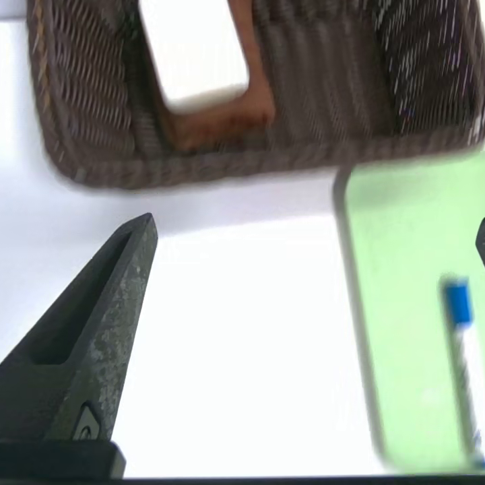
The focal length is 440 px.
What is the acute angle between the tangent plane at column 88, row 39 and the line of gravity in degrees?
Approx. 12 deg.
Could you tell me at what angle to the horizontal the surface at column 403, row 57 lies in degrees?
Approx. 76 deg.
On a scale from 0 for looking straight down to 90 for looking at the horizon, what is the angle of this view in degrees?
Approx. 11 deg.
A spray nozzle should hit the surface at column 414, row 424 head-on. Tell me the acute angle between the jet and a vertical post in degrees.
Approx. 1 deg.
